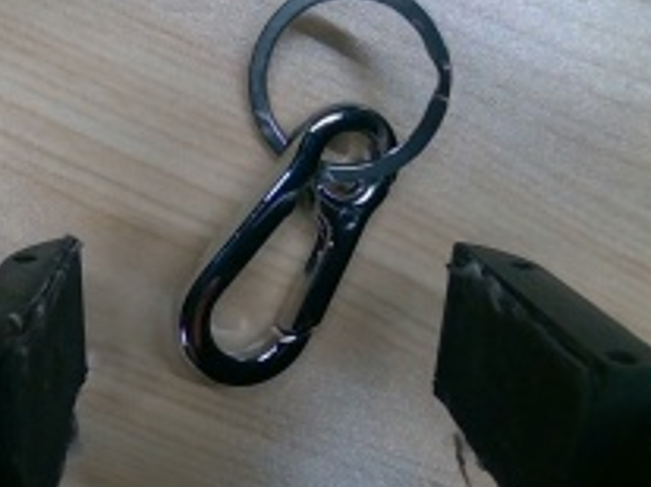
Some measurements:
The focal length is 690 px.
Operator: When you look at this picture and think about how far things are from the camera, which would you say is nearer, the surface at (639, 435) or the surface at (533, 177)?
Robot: The surface at (639, 435) sits closer.
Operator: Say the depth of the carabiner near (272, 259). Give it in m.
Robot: Close to 0.114 meters.
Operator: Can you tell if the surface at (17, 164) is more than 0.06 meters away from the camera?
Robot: Yep
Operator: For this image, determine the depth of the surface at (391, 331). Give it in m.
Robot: 0.120 meters from the camera.
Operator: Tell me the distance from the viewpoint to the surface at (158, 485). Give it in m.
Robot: Its depth is about 0.114 meters.
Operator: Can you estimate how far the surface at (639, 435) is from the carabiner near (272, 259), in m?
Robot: roughly 0.059 meters
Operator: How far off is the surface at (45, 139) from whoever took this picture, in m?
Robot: Its depth is about 0.103 meters.
